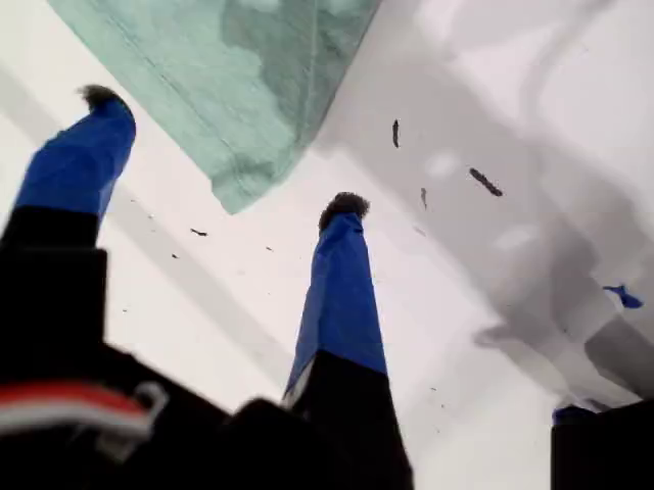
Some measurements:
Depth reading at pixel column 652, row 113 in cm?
Estimated at 16.3 cm.
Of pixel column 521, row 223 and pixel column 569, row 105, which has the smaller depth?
Closer: pixel column 569, row 105
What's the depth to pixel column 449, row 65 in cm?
Depth: 18.1 cm.
